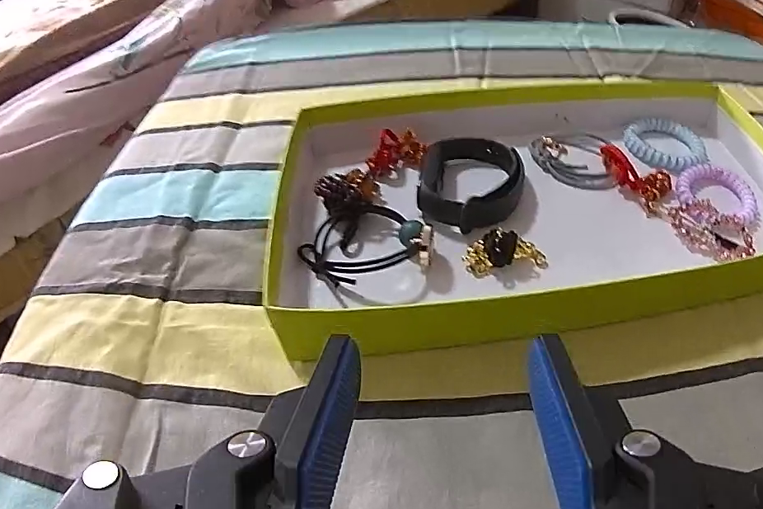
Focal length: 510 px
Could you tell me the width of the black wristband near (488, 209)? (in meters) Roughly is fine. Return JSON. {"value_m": 0.05}
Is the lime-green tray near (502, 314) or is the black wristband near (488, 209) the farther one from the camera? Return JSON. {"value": "black wristband"}
